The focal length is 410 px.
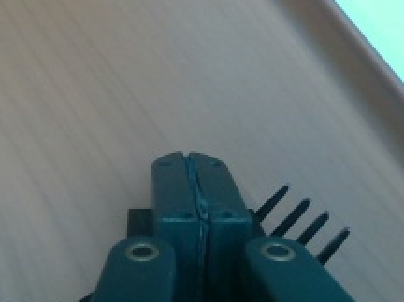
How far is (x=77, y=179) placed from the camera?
0.111 metres

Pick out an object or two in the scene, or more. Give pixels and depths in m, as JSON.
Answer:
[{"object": "dark fork", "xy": [318, 226], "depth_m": 0.116}]

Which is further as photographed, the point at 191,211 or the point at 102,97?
the point at 102,97

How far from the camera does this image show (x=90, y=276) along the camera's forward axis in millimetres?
104

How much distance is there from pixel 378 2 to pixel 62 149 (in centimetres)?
11.6

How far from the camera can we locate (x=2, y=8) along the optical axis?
0.124 metres

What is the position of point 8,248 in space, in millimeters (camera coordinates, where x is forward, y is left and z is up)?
(103, 52, -26)

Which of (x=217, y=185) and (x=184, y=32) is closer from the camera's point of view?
(x=217, y=185)

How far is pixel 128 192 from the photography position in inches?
4.43

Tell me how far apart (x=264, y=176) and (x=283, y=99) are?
2.5 cm

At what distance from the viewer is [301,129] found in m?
0.125

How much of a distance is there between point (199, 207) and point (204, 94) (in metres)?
0.054

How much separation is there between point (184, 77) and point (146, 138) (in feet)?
0.075

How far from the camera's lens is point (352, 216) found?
120mm

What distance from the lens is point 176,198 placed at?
8.1 centimetres

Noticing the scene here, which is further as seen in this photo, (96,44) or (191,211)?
(96,44)

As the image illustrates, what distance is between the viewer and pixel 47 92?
0.118m

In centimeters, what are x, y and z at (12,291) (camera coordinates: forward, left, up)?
(10.0, 4.9, -3.7)
